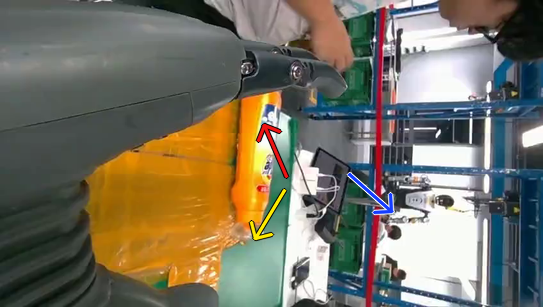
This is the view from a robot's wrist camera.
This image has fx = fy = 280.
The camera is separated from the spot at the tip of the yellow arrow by 59.0 cm.
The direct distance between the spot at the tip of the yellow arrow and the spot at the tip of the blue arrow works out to 297.5 cm.
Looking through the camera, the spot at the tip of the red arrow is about 46.7 cm away.
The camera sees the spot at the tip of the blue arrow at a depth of 318.0 cm.
